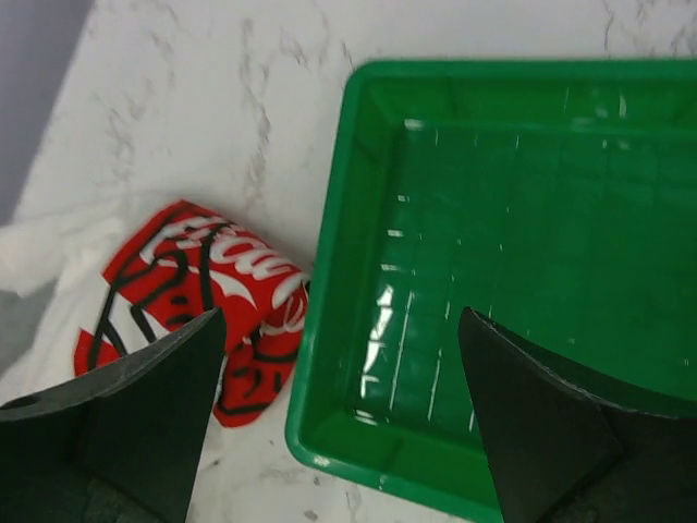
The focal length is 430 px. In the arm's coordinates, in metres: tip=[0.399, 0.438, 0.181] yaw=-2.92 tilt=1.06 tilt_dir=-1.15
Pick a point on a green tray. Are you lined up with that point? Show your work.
Green tray: pixel (518, 191)
Going straight down, the gripper lands at: (418, 325)
Offset right in the picture ~ 0.071 m
Offset up in the picture ~ 0.086 m
Picture right, in the arm's axes = (cos(yaw), sin(yaw)) = (cos(-2.92), sin(-2.92)) = (-0.976, -0.220)
Picture up, in the arm's axes = (-sin(yaw), cos(yaw)) = (0.220, -0.976)
Move = offset right * picture right + offset up * picture up = 0.071 * (-0.976, -0.220) + 0.086 * (0.220, -0.976) = (-0.050, -0.100) m
Goal = tip + move = (0.399, 0.438) + (-0.050, -0.100) = (0.349, 0.338) m
Distance to move = sqrt((-0.050)**2 + (-0.100)**2) = 0.112 m
Lined up (within 0.02 m)? 0.112 >= 0.02, so no
